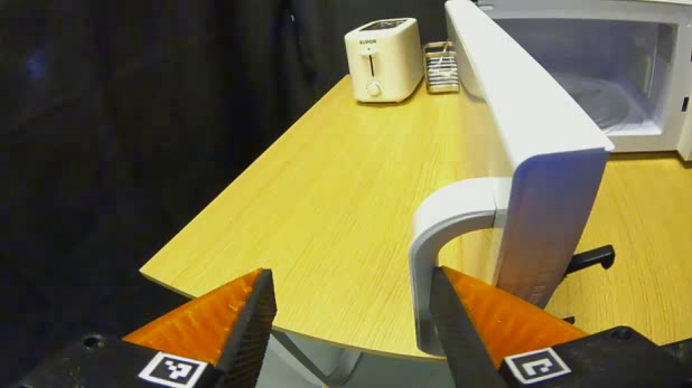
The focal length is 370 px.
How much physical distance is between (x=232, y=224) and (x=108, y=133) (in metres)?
0.301

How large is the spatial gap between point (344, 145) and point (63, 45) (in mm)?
507

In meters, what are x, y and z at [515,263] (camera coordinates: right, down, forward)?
(0.060, 0.031, 0.118)

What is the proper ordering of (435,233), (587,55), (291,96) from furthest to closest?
(291,96) > (587,55) > (435,233)

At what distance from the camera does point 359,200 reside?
1.495 ft

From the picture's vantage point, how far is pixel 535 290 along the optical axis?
0.129m

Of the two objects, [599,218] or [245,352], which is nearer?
[245,352]

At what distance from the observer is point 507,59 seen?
0.478 feet

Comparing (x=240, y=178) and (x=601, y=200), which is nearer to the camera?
(x=601, y=200)

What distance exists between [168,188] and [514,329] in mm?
683

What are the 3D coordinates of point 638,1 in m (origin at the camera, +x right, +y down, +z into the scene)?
(0.327, -0.214, 0.236)

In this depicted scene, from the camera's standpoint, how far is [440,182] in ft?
1.490

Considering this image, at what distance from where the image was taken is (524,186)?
94 millimetres

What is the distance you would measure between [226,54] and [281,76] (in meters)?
0.234

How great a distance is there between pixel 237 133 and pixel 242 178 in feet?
1.018

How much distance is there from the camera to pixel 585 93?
439 mm

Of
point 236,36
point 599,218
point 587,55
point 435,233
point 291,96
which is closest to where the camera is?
point 435,233

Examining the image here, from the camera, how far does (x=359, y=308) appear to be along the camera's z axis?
318 mm

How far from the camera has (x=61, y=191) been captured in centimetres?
44.8

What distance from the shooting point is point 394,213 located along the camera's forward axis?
0.425 metres

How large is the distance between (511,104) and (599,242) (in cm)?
30.3

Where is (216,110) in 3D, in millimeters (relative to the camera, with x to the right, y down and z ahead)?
(-283, -198, 722)

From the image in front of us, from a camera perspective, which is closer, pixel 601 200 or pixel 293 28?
pixel 601 200
